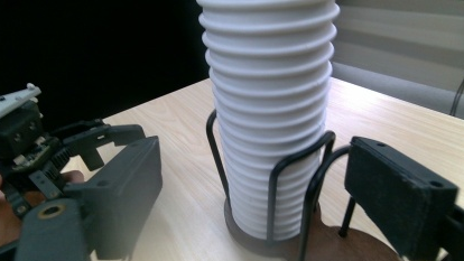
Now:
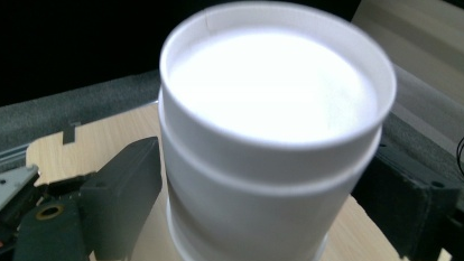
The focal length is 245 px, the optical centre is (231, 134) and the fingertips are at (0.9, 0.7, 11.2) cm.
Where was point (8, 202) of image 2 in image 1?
[6, 113]
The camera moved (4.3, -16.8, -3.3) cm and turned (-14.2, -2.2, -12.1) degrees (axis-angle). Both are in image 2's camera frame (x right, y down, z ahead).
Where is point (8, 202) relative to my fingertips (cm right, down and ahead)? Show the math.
Same point in image 1: (6, 113)
Lens distortion: small
Without the rotation = (6, 113) rotated by (14.2, 2.2, 12.1) degrees = (22, 2)
Disparity in y = 2 − 202 = -200 px
Pixels from centre = 2 − 134 = -132 px
Depth = (focal length × move down − pixels from centre × move ahead) ÷ disparity = (245 × (-16.8) − (-132) × (-3.3)) ÷ (-200) = (-4116 − 435.6) ÷ (-200) = -4551.6 ÷ (-200) = 22.8 cm
Right of the camera ≈ -21.0 cm
Down from the camera ≈ 6.4 cm
Offset = (right, down, depth) − fingertips = (-21.0, 6.4, 22.8) − (0.9, 0.7, 11.2) = (-21.9, 5.7, 11.6) cm
Would the fingertips close on that exact spot? no
